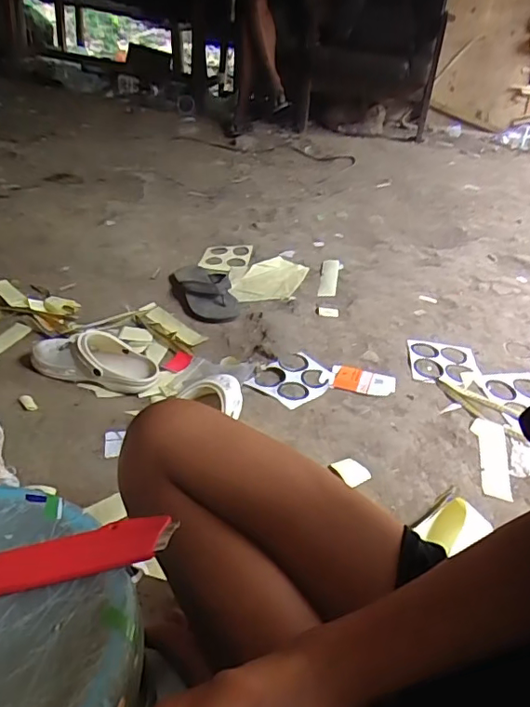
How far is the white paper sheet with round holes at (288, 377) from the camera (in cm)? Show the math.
Edge pixels: (258, 363), (320, 397)
True size ≈ 13.2 cm
Apparent size = √((320 - 258)² + (397 - 363)²) = 71 px
Focal length ≈ 530 px
Depth = focal length · true size / apparent size = 530 · 13.2 / 71 = 98.5 cm
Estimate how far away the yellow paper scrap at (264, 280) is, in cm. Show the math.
Edge pixels: (228, 277), (308, 271)
True size ≈ 20.5 cm
Apparent size = √((308 - 228)² + (277 - 271)²) = 80 px
Depth = focal length · true size / apparent size = 530 · 20.5 / 80 = 135.8 cm
